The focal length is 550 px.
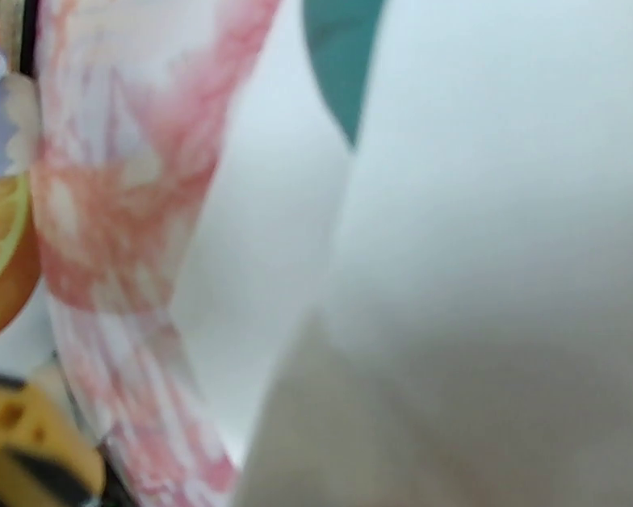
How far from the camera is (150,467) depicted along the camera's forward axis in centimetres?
28.1

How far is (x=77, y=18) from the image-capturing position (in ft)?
0.802

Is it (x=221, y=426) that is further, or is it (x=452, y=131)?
(x=221, y=426)

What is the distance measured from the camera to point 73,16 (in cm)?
25.3

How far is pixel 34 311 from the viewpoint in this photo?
59.7 cm

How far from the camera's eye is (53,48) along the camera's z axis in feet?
1.016

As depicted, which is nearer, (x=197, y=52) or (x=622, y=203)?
(x=622, y=203)

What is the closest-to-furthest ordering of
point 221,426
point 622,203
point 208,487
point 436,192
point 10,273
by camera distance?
1. point 622,203
2. point 436,192
3. point 221,426
4. point 208,487
5. point 10,273

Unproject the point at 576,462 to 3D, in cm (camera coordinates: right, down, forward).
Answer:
(3.6, 2.7, 6.2)

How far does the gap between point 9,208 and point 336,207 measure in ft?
1.924

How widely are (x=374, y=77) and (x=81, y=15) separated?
0.730 feet

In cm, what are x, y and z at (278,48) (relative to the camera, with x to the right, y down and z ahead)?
(-0.8, -4.3, 10.7)

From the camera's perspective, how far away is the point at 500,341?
0.069 m

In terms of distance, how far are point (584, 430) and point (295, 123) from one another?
7.8cm

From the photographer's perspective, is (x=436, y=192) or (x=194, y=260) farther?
(x=194, y=260)

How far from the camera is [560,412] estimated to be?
2.50 inches

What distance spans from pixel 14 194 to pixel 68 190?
0.312 meters

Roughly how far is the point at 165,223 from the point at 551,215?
140 mm

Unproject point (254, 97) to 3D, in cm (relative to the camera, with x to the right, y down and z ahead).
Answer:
(-1.4, -3.5, 11.8)

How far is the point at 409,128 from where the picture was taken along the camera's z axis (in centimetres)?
7.8

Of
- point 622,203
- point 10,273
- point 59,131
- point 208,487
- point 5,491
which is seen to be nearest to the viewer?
point 622,203

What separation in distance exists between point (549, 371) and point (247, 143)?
86 mm

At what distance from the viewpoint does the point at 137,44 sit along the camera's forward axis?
17.5 centimetres
